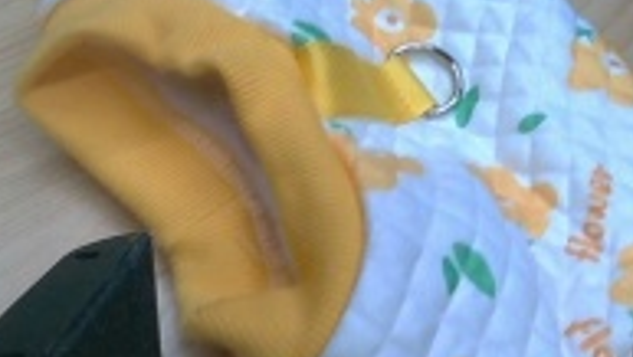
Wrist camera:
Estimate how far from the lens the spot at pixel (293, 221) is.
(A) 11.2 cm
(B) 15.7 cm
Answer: B
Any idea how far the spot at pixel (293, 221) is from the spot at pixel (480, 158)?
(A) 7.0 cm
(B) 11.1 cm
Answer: A
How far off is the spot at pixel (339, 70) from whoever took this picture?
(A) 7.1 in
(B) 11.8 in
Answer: A
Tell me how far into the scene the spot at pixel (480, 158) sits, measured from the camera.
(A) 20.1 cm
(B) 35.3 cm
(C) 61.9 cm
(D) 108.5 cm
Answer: A
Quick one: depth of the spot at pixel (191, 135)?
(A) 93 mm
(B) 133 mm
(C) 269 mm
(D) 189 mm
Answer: D
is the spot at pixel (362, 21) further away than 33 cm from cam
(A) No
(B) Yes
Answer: A
